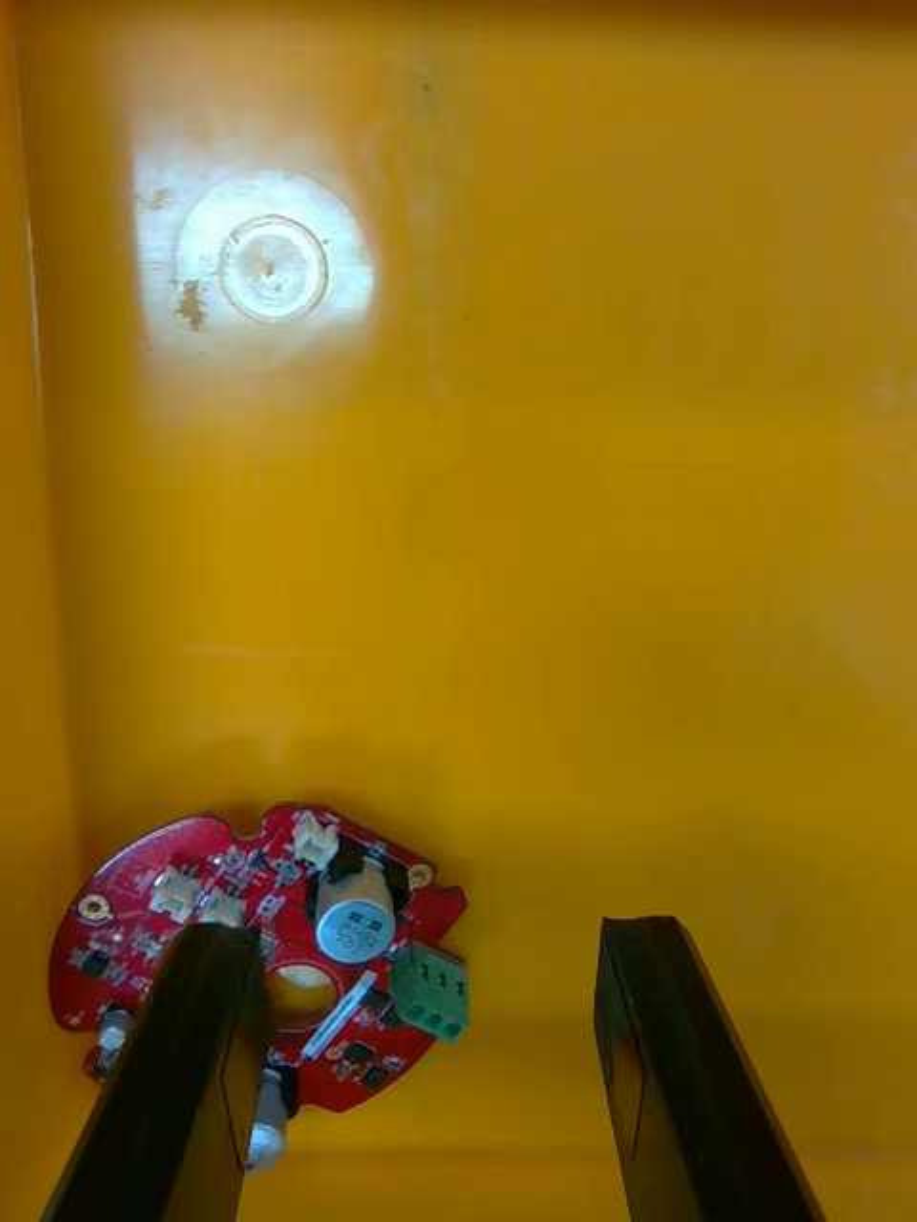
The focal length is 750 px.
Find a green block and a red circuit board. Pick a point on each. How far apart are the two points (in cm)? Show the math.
Green block: at (428, 990), depth ≈ 16.1 cm
Red circuit board: at (113, 940), depth ≈ 15.9 cm
Offset across the image ≈ 6.8 cm
Depth offset = 16.1 - 15.9 = 0.2 cm
Distance = √(offset across the image² + depth offset²) = √(6.8² + 0.2²) = 6.8 cm
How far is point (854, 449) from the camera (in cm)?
15.4
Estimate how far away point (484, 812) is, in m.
0.170
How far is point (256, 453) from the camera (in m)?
0.153
